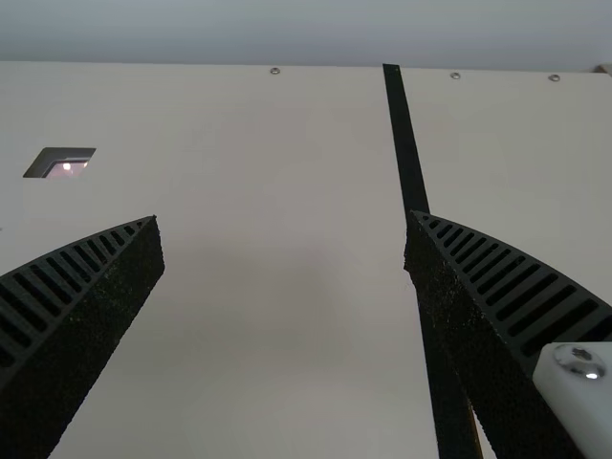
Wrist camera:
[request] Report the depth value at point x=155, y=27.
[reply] By my estimate, point x=155, y=27 is 55.6 centimetres from the camera.
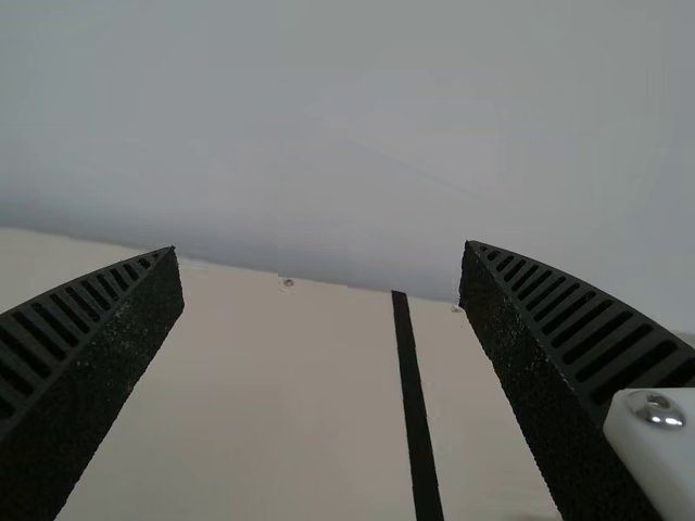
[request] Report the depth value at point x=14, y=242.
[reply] By my estimate, point x=14, y=242 is 58.5 centimetres from the camera.
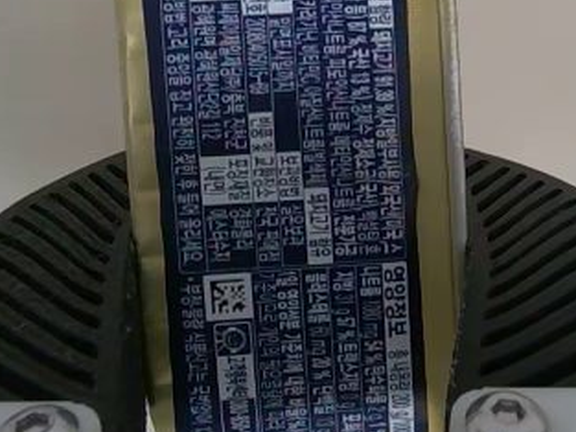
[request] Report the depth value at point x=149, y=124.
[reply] By my estimate, point x=149, y=124 is 9.7 centimetres from the camera.
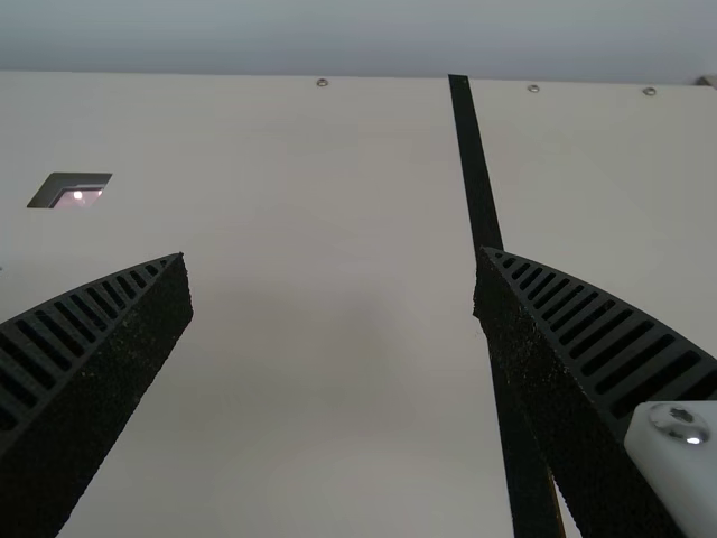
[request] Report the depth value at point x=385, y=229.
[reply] By my estimate, point x=385, y=229 is 38.4 centimetres from the camera.
